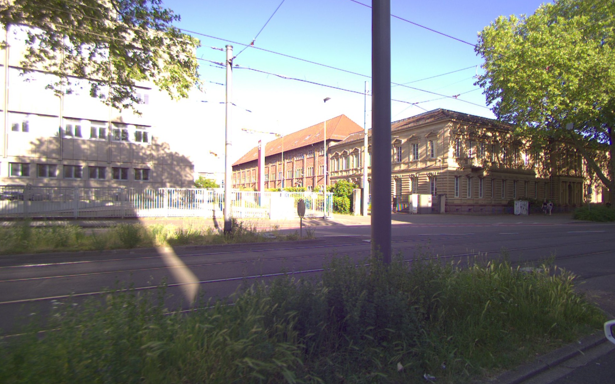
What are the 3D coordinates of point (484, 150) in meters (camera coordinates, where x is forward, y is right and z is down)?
(38.75, 21.30, -4.76)

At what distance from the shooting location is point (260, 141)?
1163 inches

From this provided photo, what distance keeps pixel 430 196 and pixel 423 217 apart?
1191 centimetres

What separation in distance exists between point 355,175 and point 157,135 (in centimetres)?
2842

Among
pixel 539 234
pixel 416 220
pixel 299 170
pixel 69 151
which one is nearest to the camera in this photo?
pixel 539 234

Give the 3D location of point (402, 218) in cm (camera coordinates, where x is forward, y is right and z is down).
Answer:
(2542, 752, 200)

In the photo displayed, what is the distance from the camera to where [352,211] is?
97.2 feet

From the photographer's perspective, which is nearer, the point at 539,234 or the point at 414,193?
the point at 539,234

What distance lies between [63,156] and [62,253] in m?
36.5

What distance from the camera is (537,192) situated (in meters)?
45.1

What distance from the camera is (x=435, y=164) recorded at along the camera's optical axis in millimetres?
36551

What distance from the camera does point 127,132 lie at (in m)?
40.1

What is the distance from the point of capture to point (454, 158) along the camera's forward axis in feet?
119

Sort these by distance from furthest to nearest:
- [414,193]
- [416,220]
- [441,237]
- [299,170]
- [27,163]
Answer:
1. [299,170]
2. [27,163]
3. [414,193]
4. [416,220]
5. [441,237]

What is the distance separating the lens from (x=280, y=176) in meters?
74.5

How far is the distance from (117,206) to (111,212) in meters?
2.58

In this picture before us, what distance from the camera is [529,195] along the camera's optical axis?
145 feet

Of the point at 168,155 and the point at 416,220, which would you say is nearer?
the point at 416,220

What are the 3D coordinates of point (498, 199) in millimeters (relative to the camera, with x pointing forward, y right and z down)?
(40962, 24383, 885)

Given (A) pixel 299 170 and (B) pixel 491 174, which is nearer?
(B) pixel 491 174

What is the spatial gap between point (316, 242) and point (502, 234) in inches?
359

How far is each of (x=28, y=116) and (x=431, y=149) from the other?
45294 mm

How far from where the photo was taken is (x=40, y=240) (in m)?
8.16
